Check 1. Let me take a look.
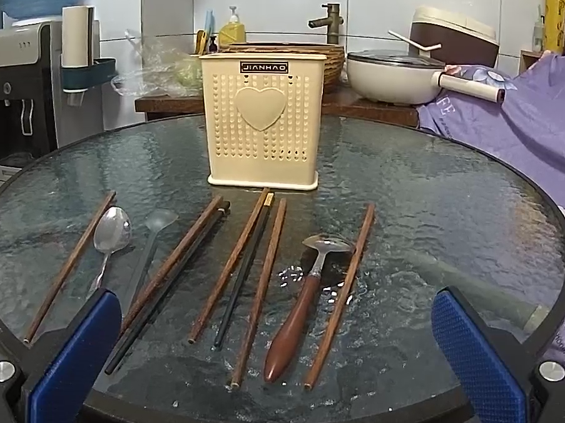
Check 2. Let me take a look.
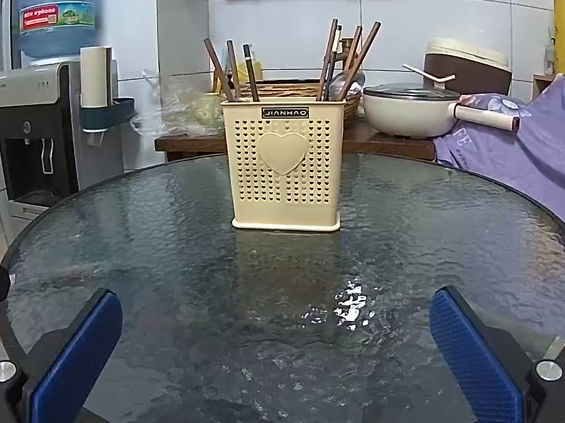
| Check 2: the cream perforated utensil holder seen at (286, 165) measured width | 131 mm |
